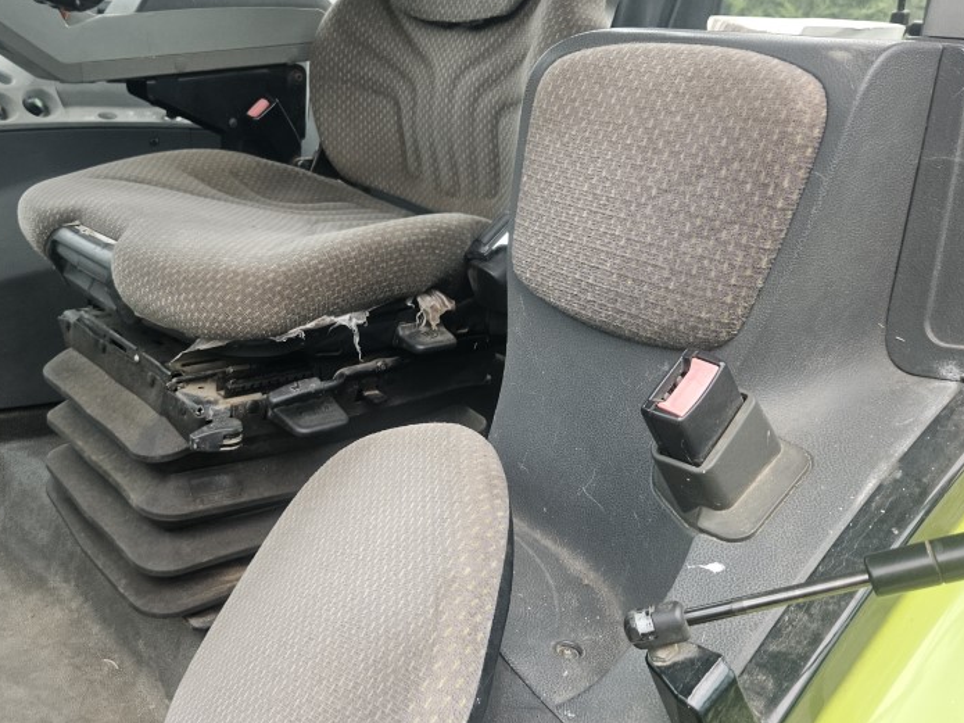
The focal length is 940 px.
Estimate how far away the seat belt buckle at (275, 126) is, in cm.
145.6
